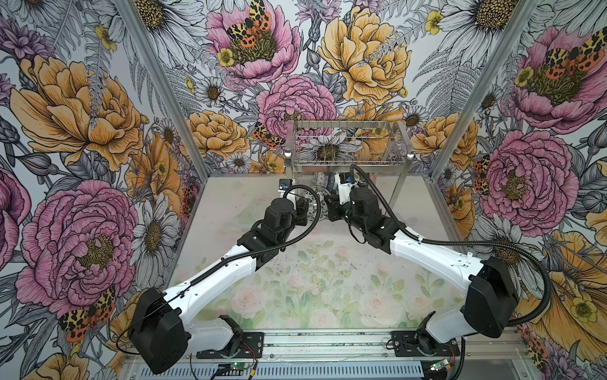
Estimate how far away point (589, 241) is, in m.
0.589
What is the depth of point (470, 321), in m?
0.478
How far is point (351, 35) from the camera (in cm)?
80.3
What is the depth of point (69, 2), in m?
0.555
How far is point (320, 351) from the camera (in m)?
0.747
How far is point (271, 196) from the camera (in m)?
1.137
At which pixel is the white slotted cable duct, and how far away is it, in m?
(395, 370), 0.719 m
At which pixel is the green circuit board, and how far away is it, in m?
(235, 365), 0.715 m
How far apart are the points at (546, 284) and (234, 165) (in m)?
1.175
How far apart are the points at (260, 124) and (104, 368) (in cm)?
93.8
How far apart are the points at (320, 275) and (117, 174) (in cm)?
72.5
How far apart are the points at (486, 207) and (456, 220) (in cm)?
19.6
